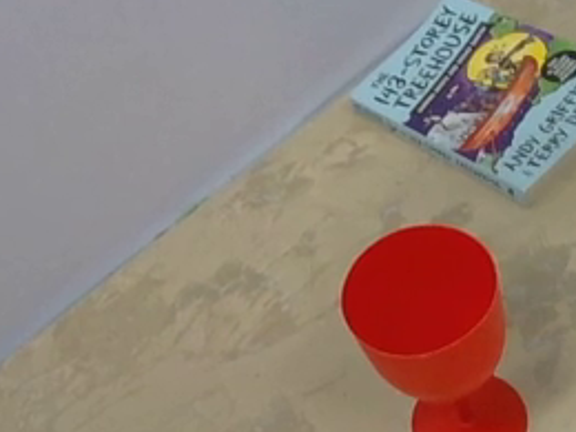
How far back is the point at [504, 52] relative to the point at [379, 397], as seen by the camera? Answer in mm. Just the number.
Answer:
146
Quick one: depth of the point at [242, 408]? Answer in mm. Just the number.
Answer:
652
Tell me if the point at [49, 180] is nearer to the camera than 300 millimeters.
Answer:
no
depth from camera for the point at [433, 196]
Answer in mm. Just the number.
Answer:
727
